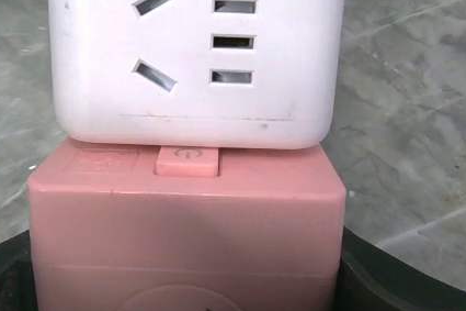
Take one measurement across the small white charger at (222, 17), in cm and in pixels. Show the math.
Physical size ≈ 5.4 cm
Edges: (49, 17), (341, 17)
Size in the image = 341 − 49 = 292 px
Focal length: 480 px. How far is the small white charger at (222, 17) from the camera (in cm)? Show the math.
Distance = focal length × physical size ÷ size in the image = 480 × 5.4 ÷ 292 = 8.9 cm
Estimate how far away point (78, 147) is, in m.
0.10
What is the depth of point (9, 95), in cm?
18.3
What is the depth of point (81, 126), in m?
0.09
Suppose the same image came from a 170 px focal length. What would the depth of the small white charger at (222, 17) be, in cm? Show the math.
Distance = focal length × physical size ÷ size in the image = 170 × 5.4 ÷ 292 = 3.1 cm
